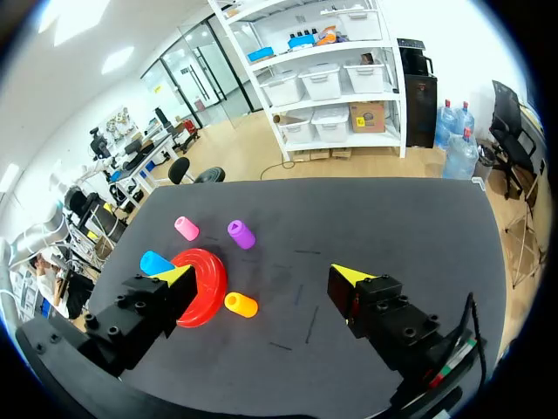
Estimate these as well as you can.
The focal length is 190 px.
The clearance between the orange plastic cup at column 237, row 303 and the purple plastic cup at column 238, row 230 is 4.2 inches.
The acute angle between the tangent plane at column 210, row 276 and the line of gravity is 88°.
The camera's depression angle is 45°.
